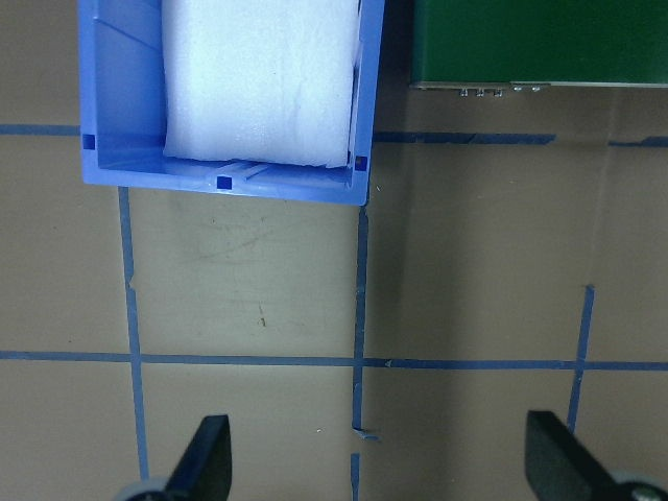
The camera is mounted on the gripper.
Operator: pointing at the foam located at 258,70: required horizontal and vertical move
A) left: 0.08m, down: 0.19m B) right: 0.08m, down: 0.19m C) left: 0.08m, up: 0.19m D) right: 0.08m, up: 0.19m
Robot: C
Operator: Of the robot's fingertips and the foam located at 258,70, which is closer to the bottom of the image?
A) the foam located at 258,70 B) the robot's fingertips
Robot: B
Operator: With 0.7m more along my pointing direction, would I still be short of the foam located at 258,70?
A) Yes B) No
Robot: B
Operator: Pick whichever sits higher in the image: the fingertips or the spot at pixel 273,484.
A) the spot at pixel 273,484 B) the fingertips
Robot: B
